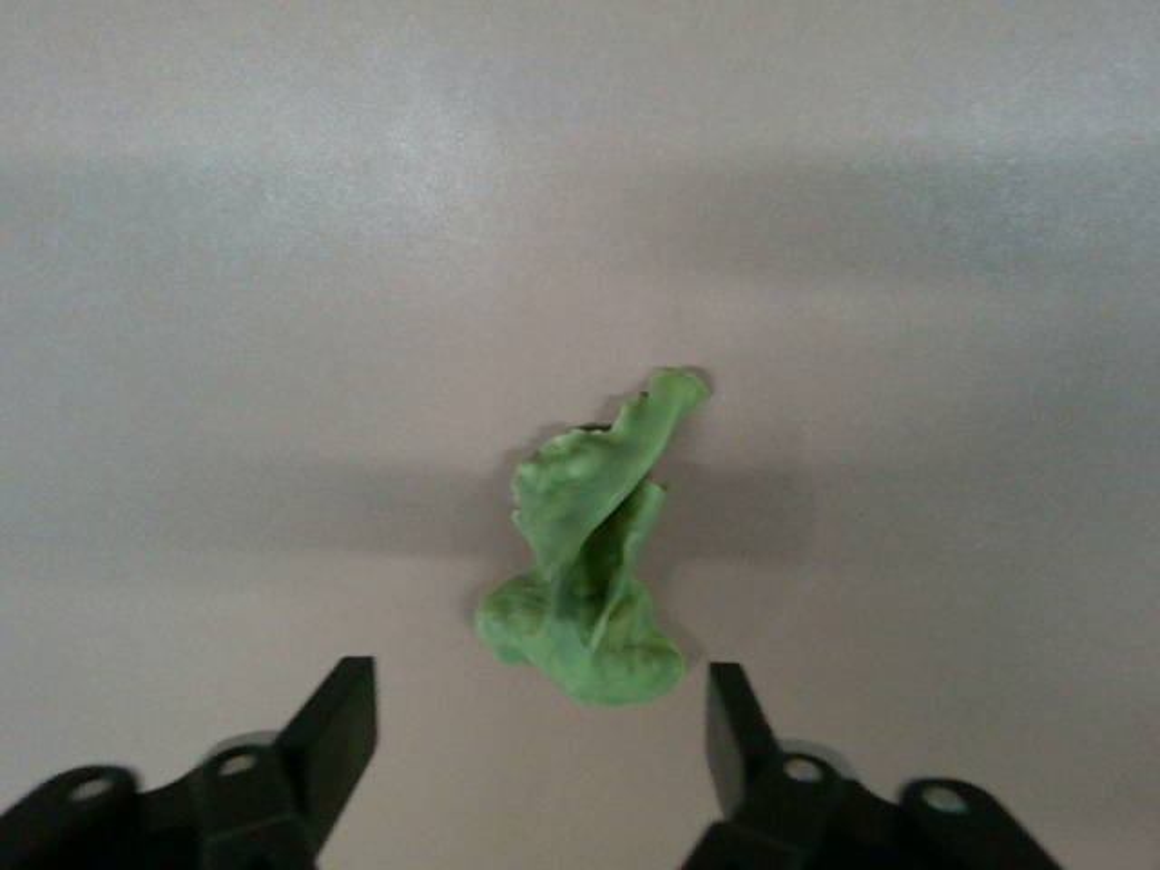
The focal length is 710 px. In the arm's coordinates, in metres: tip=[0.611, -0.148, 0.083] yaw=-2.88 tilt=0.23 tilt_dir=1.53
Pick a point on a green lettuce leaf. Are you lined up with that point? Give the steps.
Green lettuce leaf: pixel (588, 564)
Going straight down, the gripper lands at: (563, 593)
Error right in the picture ≈ 0.006 m
Error up in the picture ≈ 0.005 m
Picture right, in the arm's axes = (cos(yaw), sin(yaw)) = (cos(-2.88), sin(-2.88)) = (-0.966, -0.259)
Picture up, in the arm's axes = (-sin(yaw), cos(yaw)) = (0.259, -0.966)
Move = error right × picture right + error up × picture up = 0.006 × (-0.966, -0.259) + 0.005 × (0.259, -0.966) = (-0.005, -0.006) m
Goal = tip + move = (0.611, -0.148) + (-0.005, -0.006) = (0.606, -0.154) m
Distance to move = √((-0.005)² + (-0.006)²) = 0.008 m
Lined up (within 0.02 m)? 0.008 < 0.02, so yes
